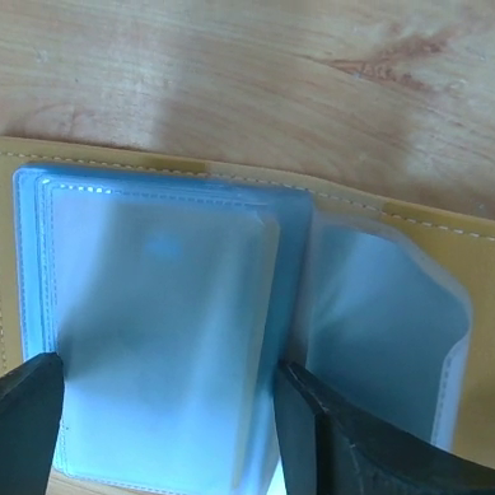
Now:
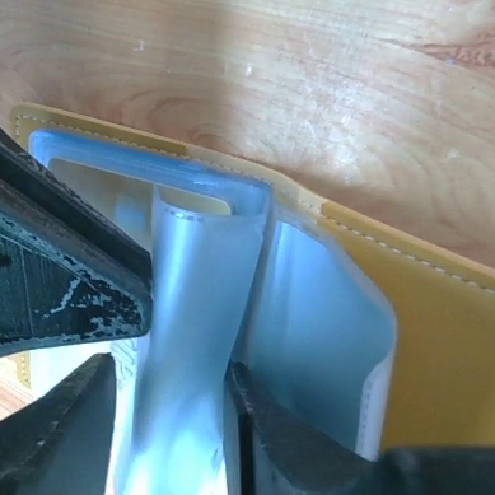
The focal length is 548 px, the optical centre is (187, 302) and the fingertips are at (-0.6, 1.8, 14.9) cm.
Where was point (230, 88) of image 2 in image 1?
[147, 100]
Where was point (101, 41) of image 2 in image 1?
out of view
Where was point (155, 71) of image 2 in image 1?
[62, 83]
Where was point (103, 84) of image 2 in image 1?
[9, 97]
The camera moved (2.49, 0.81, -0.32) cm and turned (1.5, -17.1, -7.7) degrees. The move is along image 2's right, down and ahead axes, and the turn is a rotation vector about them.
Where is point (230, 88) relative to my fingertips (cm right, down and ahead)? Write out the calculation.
In image 1: (147, 100)
Lens distortion: small
Without the rotation = (147, 100) rotated by (-1.5, 17.1, 7.7) degrees = (339, 118)
Parallax in x = 339 − 230 = 109 px
Pixels from centre = 339 − 187 = 152 px
Depth = (focal length × move right − pixels from centre × move ahead) ÷ parallax = (548 × 2.49 − 152 × (-0.32)) ÷ 109 = (1364.52 − (-48.64)) ÷ 109 = 1413.16 ÷ 109 = 13.0 cm
Right of the camera = (x − centre x) × depth ÷ focal length = (230 − 187) × 13.0 ÷ 548 = 1.0 cm
Down from the camera = (y − centre y) × depth ÷ focal length = (88 − 302) × 13.0 ÷ 548 = -5.1 cm
Offset = (right, down, depth) − fingertips = (1.0, -5.1, 13.0) − (-0.6, 1.8, 14.9) = (1.6, -6.9, -1.9) cm
Is that point where the fingertips would close? no
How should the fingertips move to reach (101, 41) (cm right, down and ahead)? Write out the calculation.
In image 1: out of view, so can't triangulate
Depth by eye ≈ 14.3 cm
Right of the camera = (x − centre x) × depth ÷ focal length = (101 − 187) × 14.3 ÷ 548 = -2.2 cm
Down from the camera = (y − centre y) × depth ÷ focal length = (41 − 302) × 14.3 ÷ 548 = -6.8 cm
Offset = (right, down, depth) − fingertips = (-2.2, -6.8, 14.3) − (-0.6, 1.8, 14.9) = (-1.6, -8.6, -0.6) cm
Is that point where the fingertips would close? no
